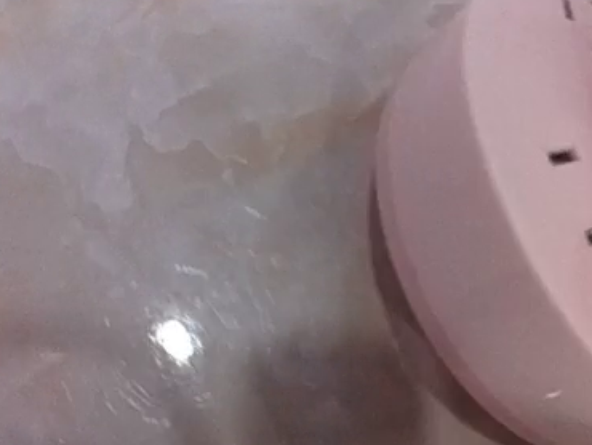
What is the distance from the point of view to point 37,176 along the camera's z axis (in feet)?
0.392

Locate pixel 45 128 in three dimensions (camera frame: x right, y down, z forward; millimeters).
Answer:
(-59, -21, 123)

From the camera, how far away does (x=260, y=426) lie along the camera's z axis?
10.9 centimetres

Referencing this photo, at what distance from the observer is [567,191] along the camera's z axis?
71mm

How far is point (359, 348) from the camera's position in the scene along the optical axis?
11.5 cm

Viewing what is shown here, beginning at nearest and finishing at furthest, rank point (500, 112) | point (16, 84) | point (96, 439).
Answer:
1. point (500, 112)
2. point (96, 439)
3. point (16, 84)

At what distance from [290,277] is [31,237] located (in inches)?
2.28

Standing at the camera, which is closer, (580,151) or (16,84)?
(580,151)

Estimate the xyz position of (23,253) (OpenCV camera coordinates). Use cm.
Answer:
(-6.0, 0.7, 11.5)

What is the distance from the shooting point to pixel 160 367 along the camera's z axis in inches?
4.36

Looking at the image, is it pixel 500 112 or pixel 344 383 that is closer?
pixel 500 112

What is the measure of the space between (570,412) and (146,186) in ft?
0.309

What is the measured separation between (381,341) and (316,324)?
1.4cm

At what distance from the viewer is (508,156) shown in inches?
2.76

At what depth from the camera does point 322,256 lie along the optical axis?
0.120 meters

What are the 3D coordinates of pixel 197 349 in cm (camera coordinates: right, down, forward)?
(-2.0, 2.6, 11.2)

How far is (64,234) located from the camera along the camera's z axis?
11.7 centimetres

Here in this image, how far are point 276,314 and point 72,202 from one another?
5.1 cm

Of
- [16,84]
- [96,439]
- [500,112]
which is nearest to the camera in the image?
[500,112]

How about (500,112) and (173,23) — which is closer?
(500,112)

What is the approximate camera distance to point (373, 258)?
0.121m
